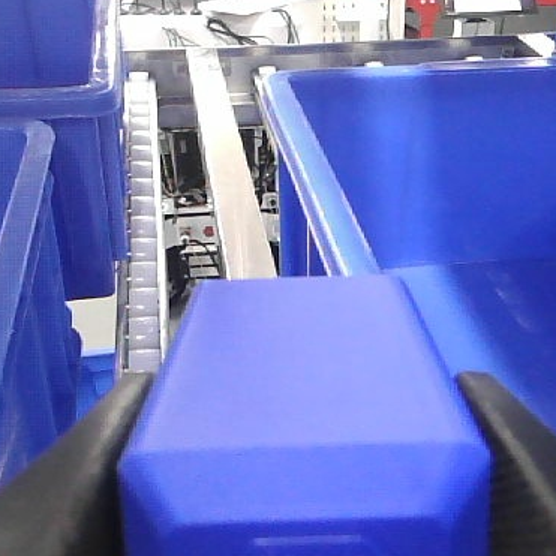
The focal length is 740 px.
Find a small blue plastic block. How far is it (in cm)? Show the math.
Location: (300, 435)
Opposite edges: (125, 453), (487, 453)
Size in pixels = 487 - 125 = 362 px
Actual size: about 4.1 cm
Distance from the camera = focal length * actual size / size in pixels = 740 * 4.1 / 362 = 8.4 cm
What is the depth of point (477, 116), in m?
0.527
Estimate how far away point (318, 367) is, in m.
0.096
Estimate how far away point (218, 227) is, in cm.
56.8
